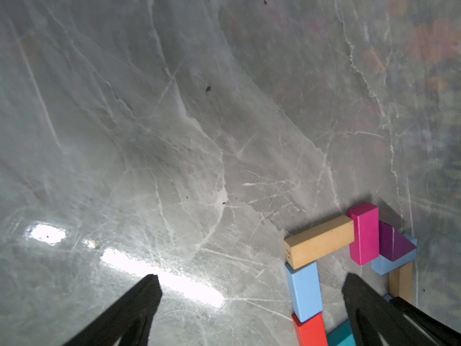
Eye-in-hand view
Ignoring left-right and up-down, how far ahead of the fingers along the gripper's pointing direction is the light blue block near [303, 280] in centimeters? No need to be exact. Reply in plain English. Answer: 6 centimetres more.
The tan block near [317, 242] and the magenta block near [365, 214], which one is more close to the robot fingers? Reply in plain English. Answer: That would be the tan block.
sideways move needed to align with the light blue block near [303, 280] in centimeters? No need to be exact. Reply in plain English. Answer: 5 centimetres to the right.
